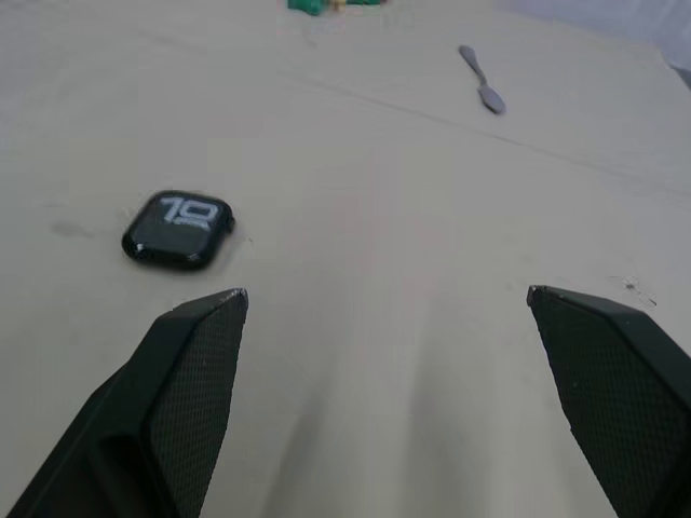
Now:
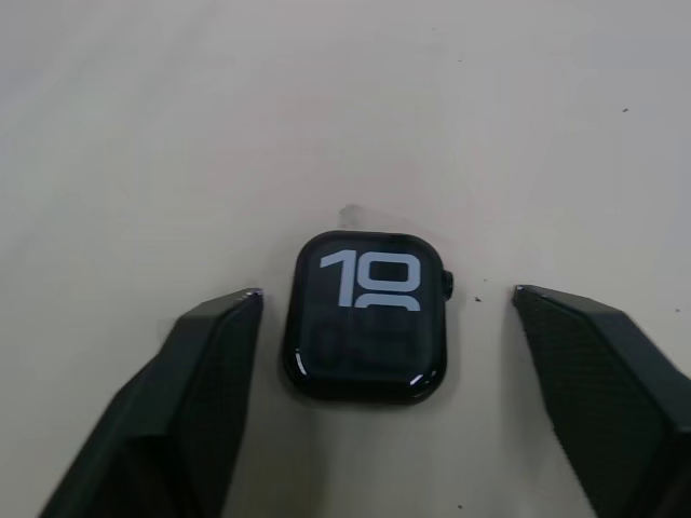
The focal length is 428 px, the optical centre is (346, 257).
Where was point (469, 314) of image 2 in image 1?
[240, 242]
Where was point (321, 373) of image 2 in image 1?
[140, 244]
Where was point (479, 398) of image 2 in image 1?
[229, 277]
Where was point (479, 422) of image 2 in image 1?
[224, 286]
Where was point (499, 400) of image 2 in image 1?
[240, 279]
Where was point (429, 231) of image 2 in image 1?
[236, 205]
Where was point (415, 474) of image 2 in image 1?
[178, 302]
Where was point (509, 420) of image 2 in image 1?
[241, 288]
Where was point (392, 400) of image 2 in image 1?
[177, 265]
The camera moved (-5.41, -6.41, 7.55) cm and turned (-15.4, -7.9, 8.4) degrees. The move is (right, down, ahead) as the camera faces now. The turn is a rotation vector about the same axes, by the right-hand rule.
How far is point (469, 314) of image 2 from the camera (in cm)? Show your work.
Same point in image 1: (240, 242)
Lens distortion: small
With the camera's turn undone = (240, 242) rotated by (15.4, 7.9, -8.4) degrees = (288, 137)
Disparity in x = 288 - 469 = -181 px
Pixels from centre = 288 - 346 = -58 px
Depth = (focal length * move right - pixels from centre * move ahead) / disparity = (428 * (-5.41) - (-58) * 7.55) / (-181) = (-2315.48 - (-437.9)) / (-181) = -1877.58 / (-181) = 10.4 cm
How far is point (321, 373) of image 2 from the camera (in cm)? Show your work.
Same point in image 1: (140, 244)
Lens distortion: small
With the camera's turn undone = (140, 244) rotated by (15.4, 7.9, -8.4) degrees = (195, 155)
Disparity in y = 155 - 373 = -218 px
Pixels from centre = 155 - 257 = -102 px
Depth = (focal length * move down - pixels from centre * move ahead) / disparity = (428 * (-6.41) - (-102) * 7.55) / (-218) = (-2743.48 - (-770.1)) / (-218) = -1973.38 / (-218) = 9.1 cm
